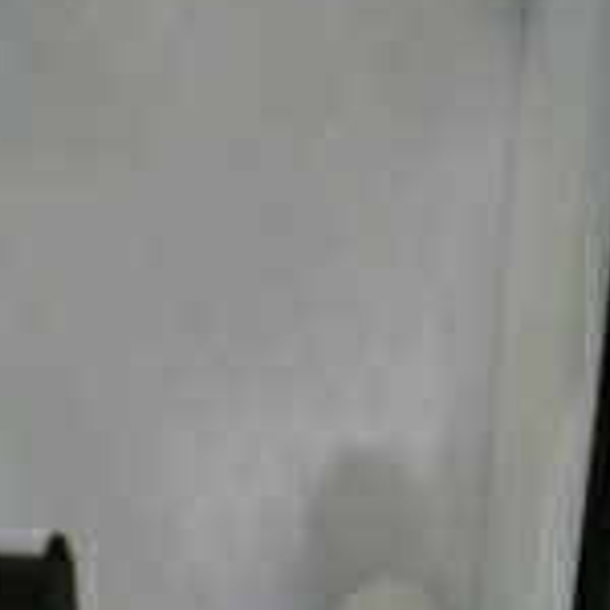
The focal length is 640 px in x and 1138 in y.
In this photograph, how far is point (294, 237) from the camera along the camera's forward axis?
12.4 centimetres

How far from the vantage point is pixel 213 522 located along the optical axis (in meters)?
0.135

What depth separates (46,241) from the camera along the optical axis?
121mm

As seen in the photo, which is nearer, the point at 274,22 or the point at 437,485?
the point at 274,22

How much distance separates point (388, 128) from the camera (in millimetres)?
120

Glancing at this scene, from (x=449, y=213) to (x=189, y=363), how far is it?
5.4 centimetres

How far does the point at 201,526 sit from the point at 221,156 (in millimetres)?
45

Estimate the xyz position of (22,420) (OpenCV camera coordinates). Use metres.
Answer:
(-0.056, 0.013, 0.128)

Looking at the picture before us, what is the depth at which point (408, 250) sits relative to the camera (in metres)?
0.126

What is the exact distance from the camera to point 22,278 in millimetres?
122

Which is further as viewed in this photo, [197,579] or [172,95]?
[197,579]

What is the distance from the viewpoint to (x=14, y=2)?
111mm

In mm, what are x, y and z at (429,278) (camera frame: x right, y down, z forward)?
(25, -3, 127)

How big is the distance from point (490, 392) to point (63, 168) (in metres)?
0.087

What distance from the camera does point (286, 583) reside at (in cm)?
14.0

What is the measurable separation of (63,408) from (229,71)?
0.166 feet

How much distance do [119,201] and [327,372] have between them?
4.5cm

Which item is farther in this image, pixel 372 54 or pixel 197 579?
pixel 197 579

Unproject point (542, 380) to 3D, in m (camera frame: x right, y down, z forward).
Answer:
(0.045, 0.008, 0.124)

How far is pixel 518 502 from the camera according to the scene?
0.417ft

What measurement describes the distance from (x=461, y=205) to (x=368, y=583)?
50 mm
